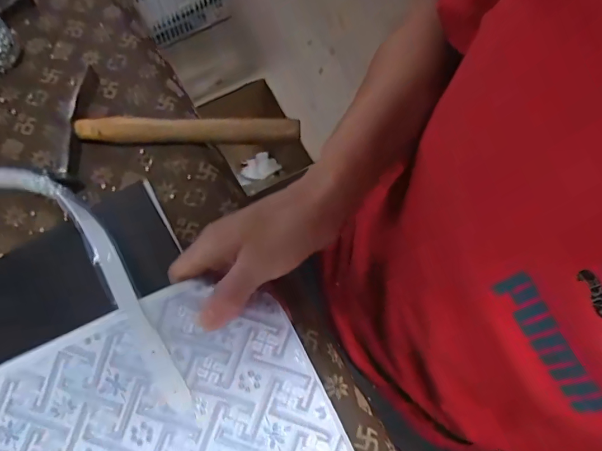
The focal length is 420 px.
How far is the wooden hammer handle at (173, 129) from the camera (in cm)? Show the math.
Edges: (73, 129), (301, 131)
Actual size ≈ 22.3 cm
Size in pixels = √((301 - 73)² + (131 - 129)²) = 228 px
Distance = focal length × actual size / size in pixels = 420 × 22.3 / 228 = 41.1 cm
